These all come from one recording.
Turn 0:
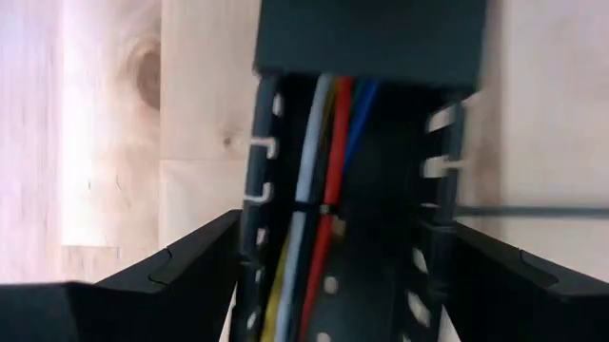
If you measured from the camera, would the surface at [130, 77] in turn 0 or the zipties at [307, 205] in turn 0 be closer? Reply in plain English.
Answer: The zipties at [307, 205] in turn 0 is the nearer one.
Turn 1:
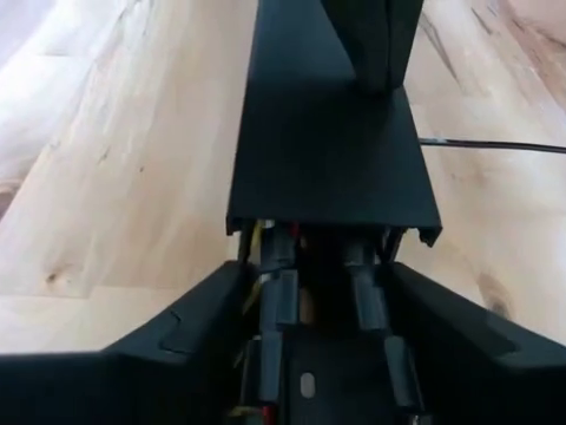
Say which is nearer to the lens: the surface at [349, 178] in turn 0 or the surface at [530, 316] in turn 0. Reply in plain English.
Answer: The surface at [530, 316] in turn 0, it seems.
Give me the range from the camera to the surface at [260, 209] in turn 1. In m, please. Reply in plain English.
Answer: About 0.10 m from the camera.
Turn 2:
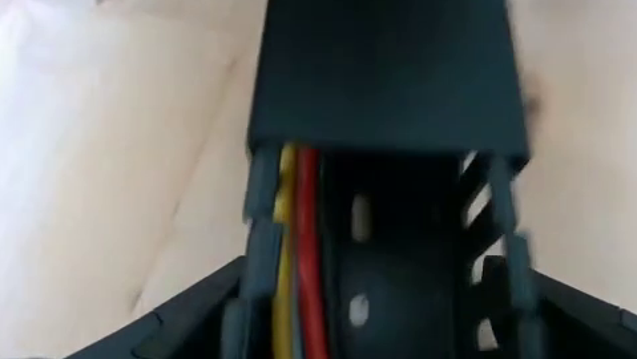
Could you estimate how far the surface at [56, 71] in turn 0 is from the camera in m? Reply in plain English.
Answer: 0.14 m or so.
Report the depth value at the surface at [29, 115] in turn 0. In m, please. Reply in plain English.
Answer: Close to 0.14 m.
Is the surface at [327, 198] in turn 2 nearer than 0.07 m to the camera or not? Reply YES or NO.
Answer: NO.
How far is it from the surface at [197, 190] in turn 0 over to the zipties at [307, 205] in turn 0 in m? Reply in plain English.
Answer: It's about 0.05 m.
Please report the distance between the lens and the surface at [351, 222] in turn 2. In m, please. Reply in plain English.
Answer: About 0.12 m from the camera.
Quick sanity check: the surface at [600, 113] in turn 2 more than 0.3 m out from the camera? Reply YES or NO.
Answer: NO.
